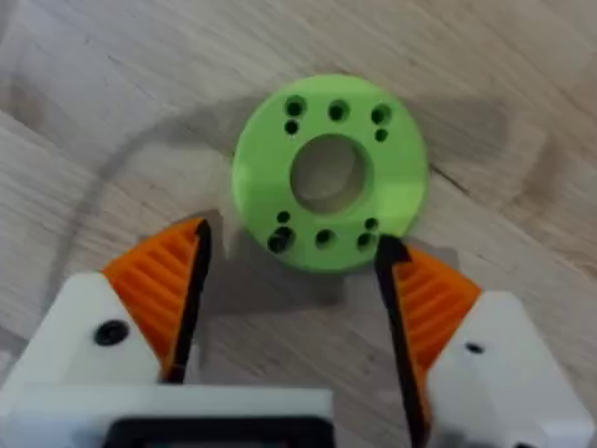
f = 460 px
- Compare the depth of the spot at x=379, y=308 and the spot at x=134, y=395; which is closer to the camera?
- the spot at x=134, y=395
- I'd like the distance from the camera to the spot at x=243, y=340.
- 22.9 cm
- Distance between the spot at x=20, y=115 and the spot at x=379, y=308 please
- 19.4 cm
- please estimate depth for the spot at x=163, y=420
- 11.1 cm
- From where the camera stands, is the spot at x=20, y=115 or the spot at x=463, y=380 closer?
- the spot at x=463, y=380
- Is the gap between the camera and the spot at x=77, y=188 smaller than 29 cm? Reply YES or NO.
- YES
